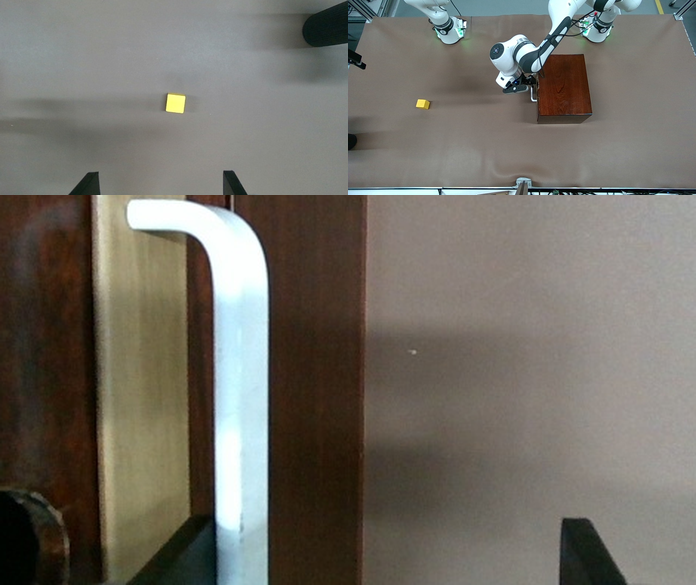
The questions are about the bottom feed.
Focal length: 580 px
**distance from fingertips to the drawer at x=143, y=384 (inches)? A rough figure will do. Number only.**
3

